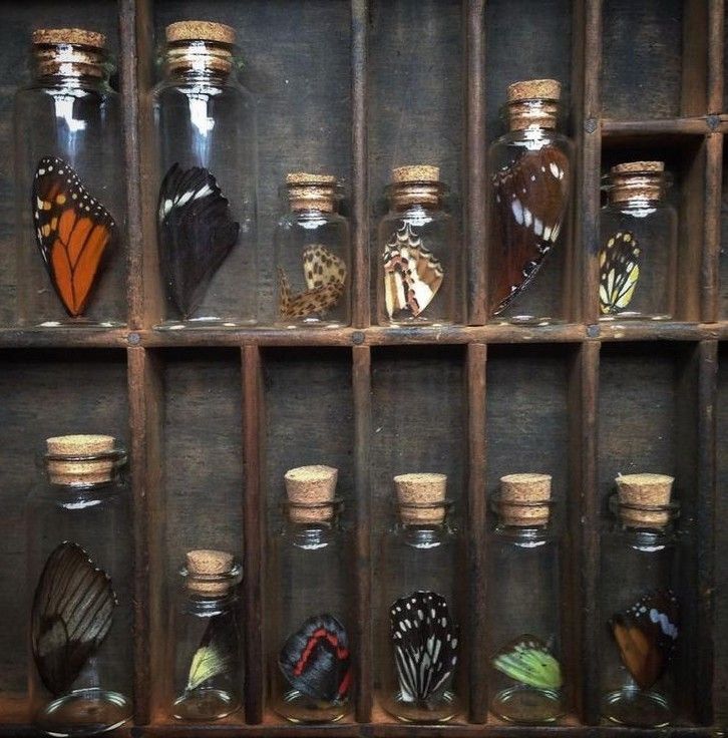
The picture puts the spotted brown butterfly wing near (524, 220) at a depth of 38.2 cm.
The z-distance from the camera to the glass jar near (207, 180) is 38.6 cm.
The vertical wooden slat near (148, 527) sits 38.4 cm from the camera.
